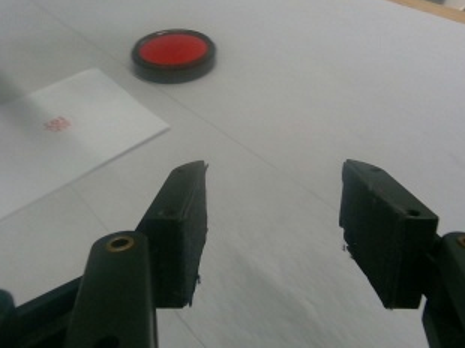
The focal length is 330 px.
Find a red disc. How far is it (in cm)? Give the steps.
Location: (174, 50)
Opposite edges: (138, 49), (207, 49)
Span in the image = 207 - 138 = 69 px
True span: about 5.7 cm
Distance from the camera = focal length * true span / span in the image = 330 * 5.7 / 69 = 27.3 cm
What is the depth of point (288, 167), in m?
0.19
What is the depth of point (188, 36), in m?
0.28
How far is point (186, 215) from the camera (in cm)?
7.4
